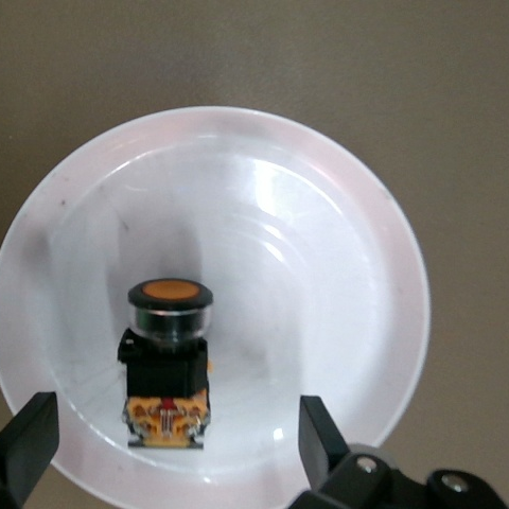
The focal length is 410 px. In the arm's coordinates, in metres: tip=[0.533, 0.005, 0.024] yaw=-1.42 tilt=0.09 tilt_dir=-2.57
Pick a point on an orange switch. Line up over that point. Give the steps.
Orange switch: pixel (169, 356)
Where the gripper would land: (182, 405)
Gap right in the picture: about -0.005 m
Gap up in the picture: about 0.021 m
Picture right, in the arm's axes = (cos(yaw), sin(yaw)) = (cos(-1.42), sin(-1.42)) = (0.150, -0.989)
Picture up, in the arm's axes = (-sin(yaw), cos(yaw)) = (0.989, 0.150)
Move = gap right * picture right + gap up * picture up = -0.005 * (0.150, -0.989) + 0.021 * (0.989, 0.150) = (0.020, 0.008) m
Target = tip + move = (0.533, 0.005) + (0.020, 0.008) = (0.553, 0.013) m
Distance to move = sqrt(0.020^2 + 0.008^2) = 0.022 m
Lined up to begin with (within 0.02 m)? 0.022 >= 0.02, so no
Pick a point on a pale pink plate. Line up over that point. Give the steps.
Pale pink plate: pixel (345, 211)
Where the gripper would land: (182, 405)
Gap right in the picture: about 0.069 m
Gap up in the picture: about 0.074 m
Picture right, in the arm's axes = (cos(yaw), sin(yaw)) = (cos(-1.42), sin(-1.42)) = (0.150, -0.989)
Picture up, in the arm's axes = (-sin(yaw), cos(yaw)) = (0.989, 0.150)
Move = gap right * picture right + gap up * picture up = 0.069 * (0.150, -0.989) + 0.074 * (0.989, 0.150) = (0.084, -0.057) m
Target = tip + move = (0.533, 0.005) + (0.084, -0.057) = (0.617, -0.052) m
Distance to move = sqrt(0.084^2 + (-0.057)^2) = 0.102 m
Lined up to begin with (within 0.02 m)? 0.102 >= 0.02, so no
